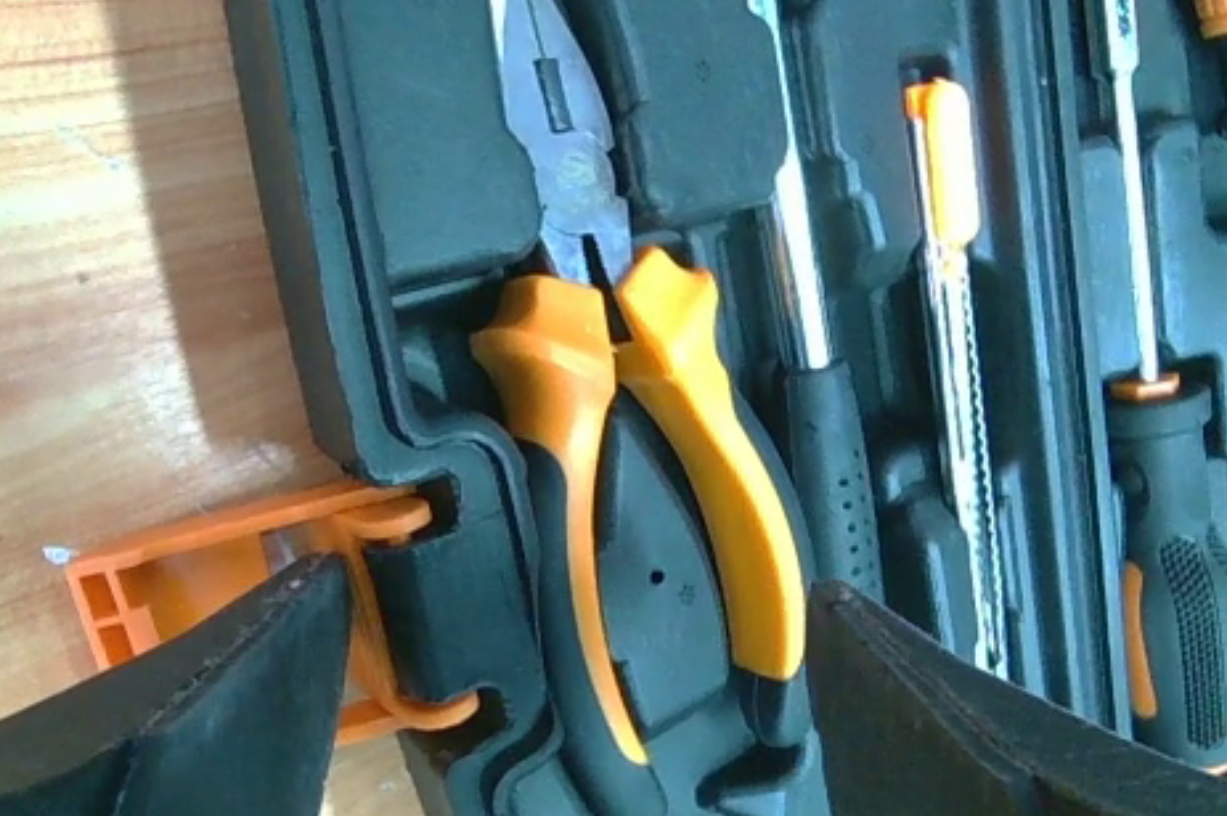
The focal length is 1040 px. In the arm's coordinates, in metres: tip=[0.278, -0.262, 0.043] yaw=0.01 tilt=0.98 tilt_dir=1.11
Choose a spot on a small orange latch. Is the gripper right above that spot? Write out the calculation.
Small orange latch: pixel (152, 584)
Going straight down, the gripper lands at: (571, 589)
Offset right in the picture ≈ -0.053 m
Offset up in the picture ≈ 0.001 m
Picture right, in the arm's axes = (cos(yaw), sin(yaw)) = (cos(0.01), sin(0.01)) = (1.000, 0.010)
Picture up, in the arm's axes = (-sin(yaw), cos(yaw)) = (-0.010, 1.000)
Move = offset right * picture right + offset up * picture up = -0.053 * (1.000, 0.010) + 0.001 * (-0.010, 1.000) = (-0.053, 0.000) m
Goal = tip + move = (0.278, -0.262) + (-0.053, 0.000) = (0.225, -0.262) m
Distance to move = sqrt((-0.053)^2 + 0.000^2) = 0.053 m
Lined up (within 0.02 m)? 0.053 >= 0.02, so no
